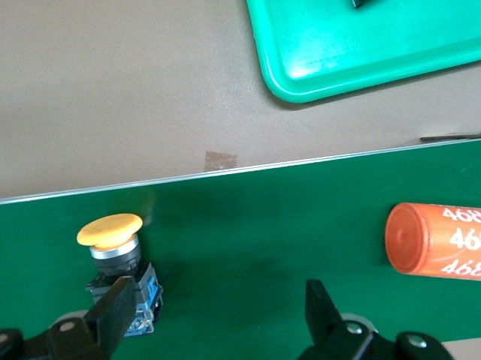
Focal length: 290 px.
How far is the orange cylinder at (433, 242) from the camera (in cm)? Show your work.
Real size ≈ 4.3 cm
Edges: (431, 275), (437, 205)
Size in the image = √((437 − 431)² + (275 − 205)²) = 70 px
Distance = focal length × real size / size in the image = 290 × 4.3 / 70 = 17.8 cm
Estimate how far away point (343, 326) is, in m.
0.10
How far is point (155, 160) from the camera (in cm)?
27.0
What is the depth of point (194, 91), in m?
0.26
